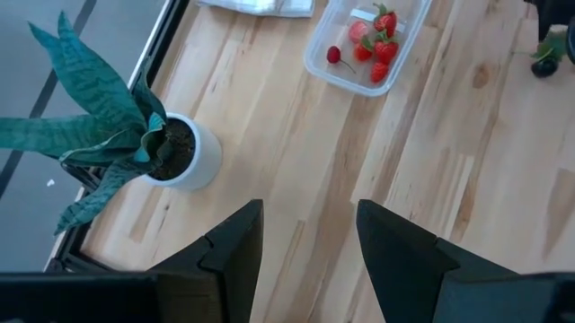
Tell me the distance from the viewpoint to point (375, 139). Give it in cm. 40.7 cm
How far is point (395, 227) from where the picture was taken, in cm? 8.1 cm
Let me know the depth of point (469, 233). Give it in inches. 14.5 in
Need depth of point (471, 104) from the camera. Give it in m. 0.393 m
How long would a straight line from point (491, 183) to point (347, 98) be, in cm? 22.1 cm
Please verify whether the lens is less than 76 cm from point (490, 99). Yep
